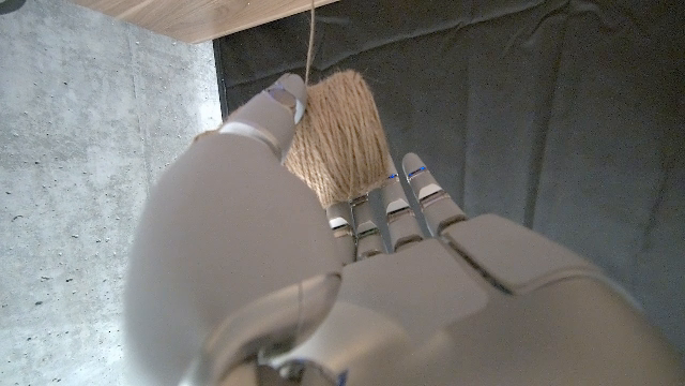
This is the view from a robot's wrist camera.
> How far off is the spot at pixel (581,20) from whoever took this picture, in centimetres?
It's about 29.0 centimetres away.
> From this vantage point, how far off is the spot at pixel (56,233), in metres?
The depth is 0.529 metres.
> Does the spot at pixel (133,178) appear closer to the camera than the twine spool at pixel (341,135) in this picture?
No.
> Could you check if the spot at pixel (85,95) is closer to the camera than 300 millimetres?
No.
